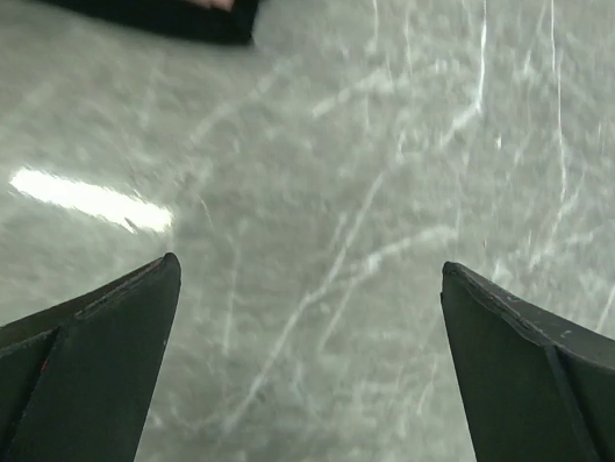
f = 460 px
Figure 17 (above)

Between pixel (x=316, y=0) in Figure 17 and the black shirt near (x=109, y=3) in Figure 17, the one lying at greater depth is pixel (x=316, y=0) in Figure 17.
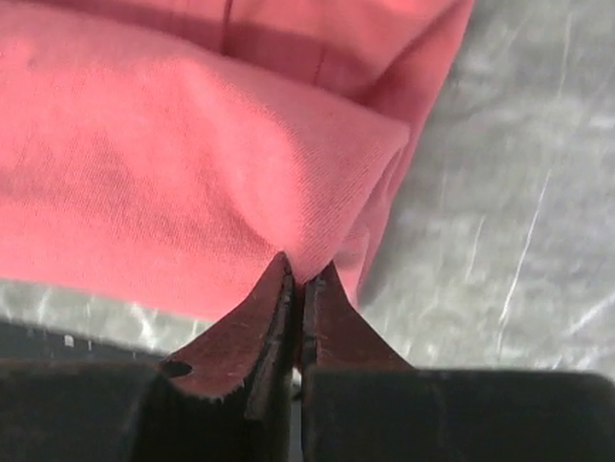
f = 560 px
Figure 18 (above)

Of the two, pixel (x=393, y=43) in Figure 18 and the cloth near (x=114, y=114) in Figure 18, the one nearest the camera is the cloth near (x=114, y=114) in Figure 18.
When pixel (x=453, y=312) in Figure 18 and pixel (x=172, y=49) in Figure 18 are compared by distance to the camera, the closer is pixel (x=172, y=49) in Figure 18.
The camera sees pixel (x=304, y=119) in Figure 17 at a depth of 36.5 cm.
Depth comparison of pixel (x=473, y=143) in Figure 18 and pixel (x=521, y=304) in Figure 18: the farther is pixel (x=521, y=304) in Figure 18.
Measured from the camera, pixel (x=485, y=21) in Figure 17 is 44.8 cm away.
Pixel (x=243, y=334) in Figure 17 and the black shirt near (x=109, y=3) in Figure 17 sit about 24.1 cm from each other.
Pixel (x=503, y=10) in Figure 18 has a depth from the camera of 19.8 cm.
